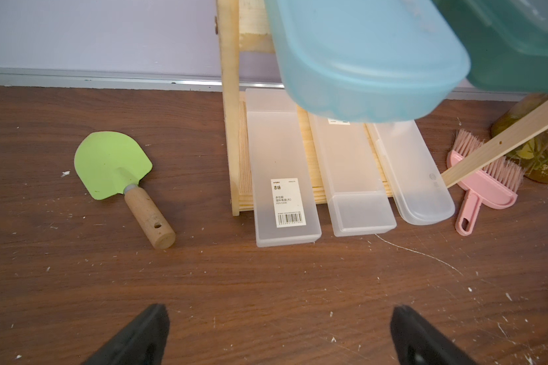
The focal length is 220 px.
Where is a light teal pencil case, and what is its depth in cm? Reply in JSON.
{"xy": [359, 44], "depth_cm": 7.8}
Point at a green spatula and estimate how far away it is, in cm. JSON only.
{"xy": [115, 168], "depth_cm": 28.1}
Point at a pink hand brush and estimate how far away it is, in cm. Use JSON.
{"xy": [481, 181], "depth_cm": 37.3}
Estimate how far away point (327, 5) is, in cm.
8.4
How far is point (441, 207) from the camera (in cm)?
29.5
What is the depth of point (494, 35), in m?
0.10
